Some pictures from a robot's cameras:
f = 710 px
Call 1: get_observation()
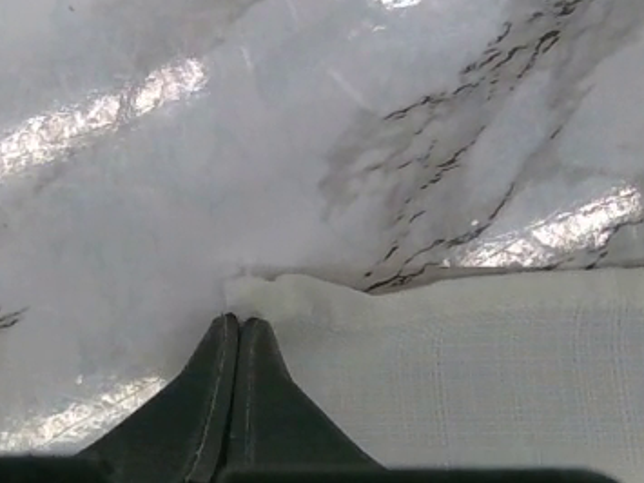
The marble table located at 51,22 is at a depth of 13.6 cm.
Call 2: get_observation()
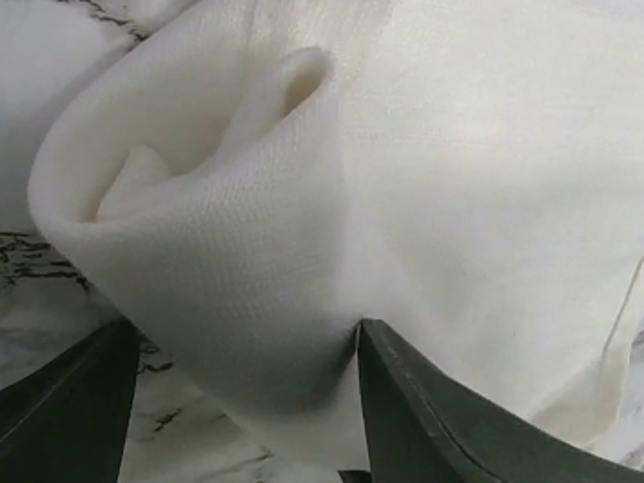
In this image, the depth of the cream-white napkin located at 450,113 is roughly 17.5 cm.
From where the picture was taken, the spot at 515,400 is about 25.6 cm away.
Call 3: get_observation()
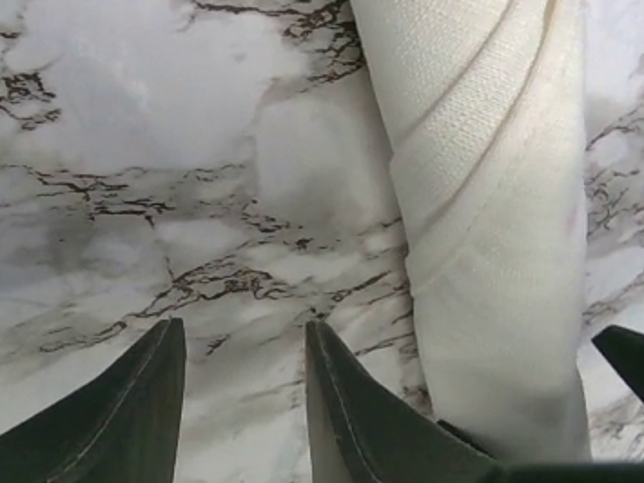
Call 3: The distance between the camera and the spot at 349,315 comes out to 21.9 cm.
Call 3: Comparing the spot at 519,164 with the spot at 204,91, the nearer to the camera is the spot at 204,91.
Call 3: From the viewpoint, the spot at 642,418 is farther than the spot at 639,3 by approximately 17.4 cm.
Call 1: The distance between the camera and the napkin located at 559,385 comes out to 15.9 cm.
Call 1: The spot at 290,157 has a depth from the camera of 14.5 cm.
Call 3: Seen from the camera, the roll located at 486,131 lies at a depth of 17.9 cm.
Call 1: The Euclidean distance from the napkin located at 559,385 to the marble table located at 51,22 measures 13.0 cm.
